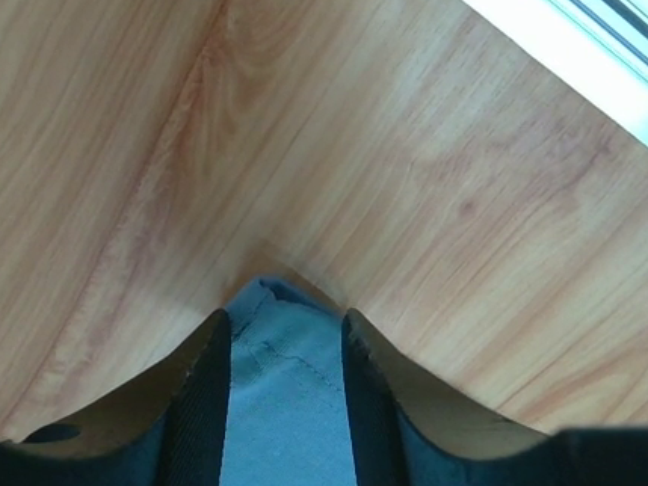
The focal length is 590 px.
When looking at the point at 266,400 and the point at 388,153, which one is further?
the point at 266,400

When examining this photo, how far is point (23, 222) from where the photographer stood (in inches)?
5.43

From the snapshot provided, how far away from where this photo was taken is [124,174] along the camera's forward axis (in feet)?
0.441

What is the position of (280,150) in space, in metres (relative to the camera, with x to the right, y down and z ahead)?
(-0.010, -0.021, 0.134)

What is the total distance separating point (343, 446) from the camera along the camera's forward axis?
0.174 m

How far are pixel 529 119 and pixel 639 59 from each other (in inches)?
1.07

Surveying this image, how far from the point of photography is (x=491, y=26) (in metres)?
0.125

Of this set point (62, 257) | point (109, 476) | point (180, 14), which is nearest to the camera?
point (109, 476)

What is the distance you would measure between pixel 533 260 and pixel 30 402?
0.469ft

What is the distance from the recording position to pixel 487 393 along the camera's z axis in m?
0.168

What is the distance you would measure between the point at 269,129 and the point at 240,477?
0.353 ft

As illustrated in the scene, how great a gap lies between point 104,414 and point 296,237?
2.81 inches

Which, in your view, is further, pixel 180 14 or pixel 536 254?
pixel 536 254

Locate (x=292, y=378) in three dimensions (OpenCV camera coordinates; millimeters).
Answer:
(-9, 37, 159)

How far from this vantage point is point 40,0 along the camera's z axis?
0.117 meters

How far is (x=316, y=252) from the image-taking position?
14.6 cm

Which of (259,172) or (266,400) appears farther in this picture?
(266,400)

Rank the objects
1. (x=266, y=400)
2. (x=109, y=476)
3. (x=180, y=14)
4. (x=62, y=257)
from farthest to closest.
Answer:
(x=266, y=400) > (x=62, y=257) > (x=180, y=14) > (x=109, y=476)

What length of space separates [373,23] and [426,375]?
73mm

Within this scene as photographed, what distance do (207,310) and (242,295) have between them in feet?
0.036

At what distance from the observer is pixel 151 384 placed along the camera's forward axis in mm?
95

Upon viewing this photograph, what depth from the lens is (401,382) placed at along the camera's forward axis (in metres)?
0.099

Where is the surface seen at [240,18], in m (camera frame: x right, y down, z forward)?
(-0.017, -0.047, 0.122)
